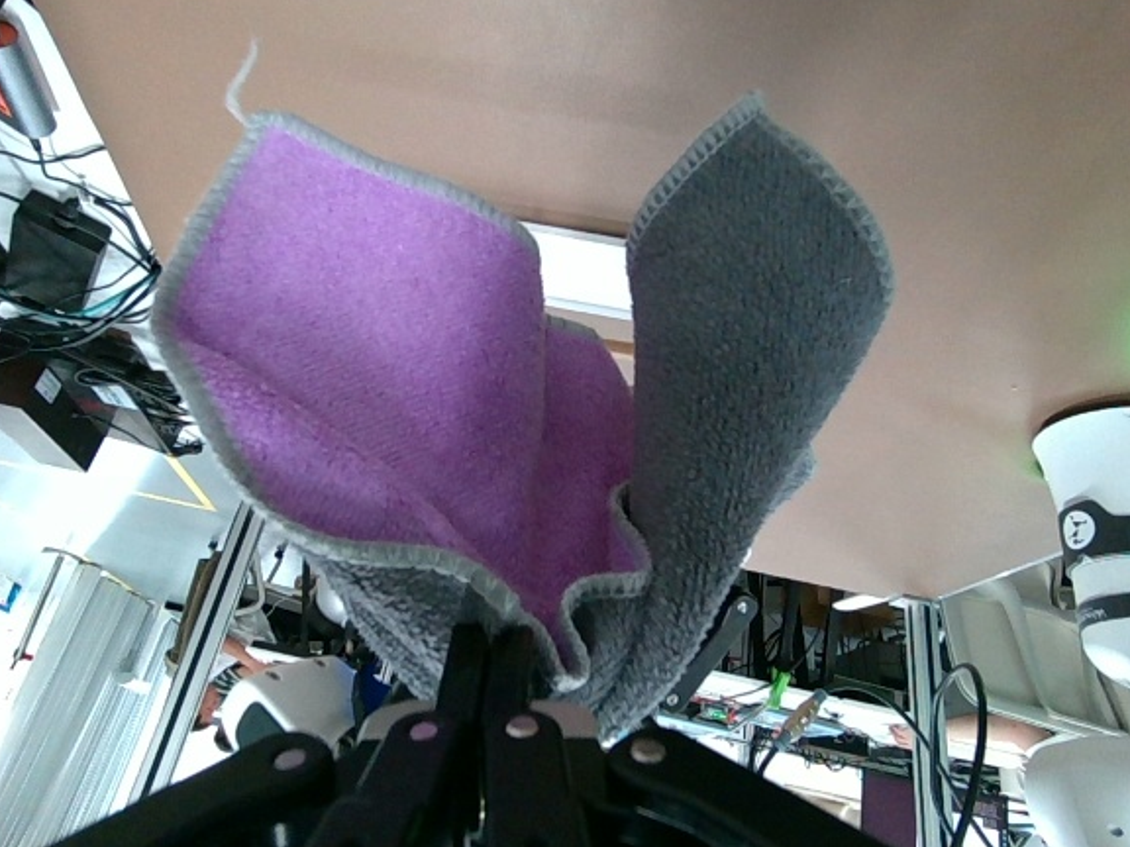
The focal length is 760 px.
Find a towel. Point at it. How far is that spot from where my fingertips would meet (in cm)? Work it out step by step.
Where the fingertips would meet: at (494, 661), depth ≈ 16.4 cm
Towel: at (454, 451), depth ≈ 19.0 cm
Ahead = object depth − fingertip depth = 19.0 − 16.4 = 2.6 cm
Right of the fingertips ≈ -1.2 cm
Down from the fingertips ≈ -4.3 cm
Straight-line distance = √(ahead² + right² + down²) = √(2.6² + (-1.2)² + (-4.3)²) = 5.2 cm
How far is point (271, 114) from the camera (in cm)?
18.3
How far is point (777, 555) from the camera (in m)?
1.240
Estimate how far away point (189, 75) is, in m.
0.577
